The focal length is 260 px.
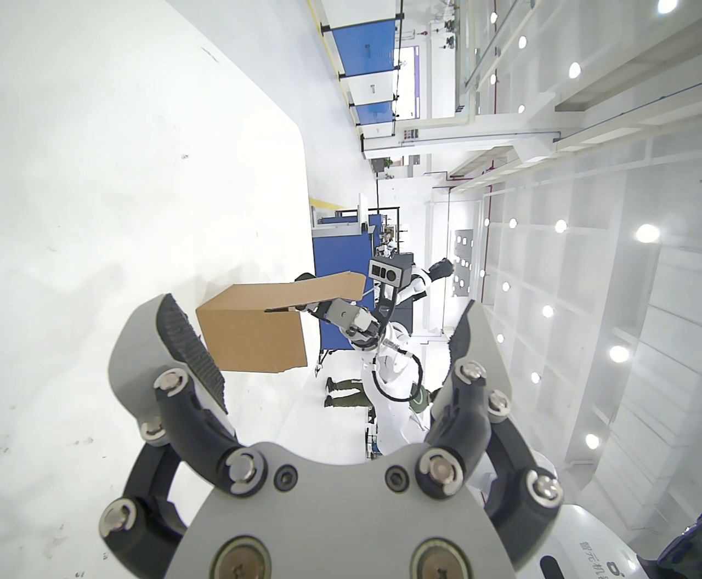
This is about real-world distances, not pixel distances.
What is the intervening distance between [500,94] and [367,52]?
157.45 inches

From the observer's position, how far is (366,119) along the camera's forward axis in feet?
18.696

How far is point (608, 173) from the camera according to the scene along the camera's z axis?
4119 millimetres

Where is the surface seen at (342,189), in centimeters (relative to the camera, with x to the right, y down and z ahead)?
(1.6, -188.3, 460.8)

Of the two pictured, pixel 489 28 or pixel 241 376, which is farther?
pixel 489 28

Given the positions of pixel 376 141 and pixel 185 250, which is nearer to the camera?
pixel 185 250

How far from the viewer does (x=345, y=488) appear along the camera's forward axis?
5.7cm

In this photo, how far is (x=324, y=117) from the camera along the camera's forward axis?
11.851ft

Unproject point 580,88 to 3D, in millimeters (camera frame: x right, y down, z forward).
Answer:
(4031, -3530, 3976)

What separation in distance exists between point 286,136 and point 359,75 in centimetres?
516.7

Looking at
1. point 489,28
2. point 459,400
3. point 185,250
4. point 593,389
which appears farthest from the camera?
point 489,28

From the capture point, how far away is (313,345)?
0.706 m

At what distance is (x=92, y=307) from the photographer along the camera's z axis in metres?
0.175

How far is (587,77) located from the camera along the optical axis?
380.5cm

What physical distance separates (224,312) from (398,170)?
7.740 meters

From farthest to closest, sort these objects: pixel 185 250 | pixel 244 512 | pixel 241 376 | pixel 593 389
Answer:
pixel 593 389 > pixel 241 376 > pixel 185 250 > pixel 244 512

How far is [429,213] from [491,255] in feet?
6.675

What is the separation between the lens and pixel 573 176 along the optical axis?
4.752 m

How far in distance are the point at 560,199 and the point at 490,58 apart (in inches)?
132.23

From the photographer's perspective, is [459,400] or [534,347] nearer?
[459,400]

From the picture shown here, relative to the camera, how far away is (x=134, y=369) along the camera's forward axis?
73 mm

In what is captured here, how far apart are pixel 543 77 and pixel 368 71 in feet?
11.419

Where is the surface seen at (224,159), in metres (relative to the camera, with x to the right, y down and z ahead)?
(-0.151, -0.177, 0.331)
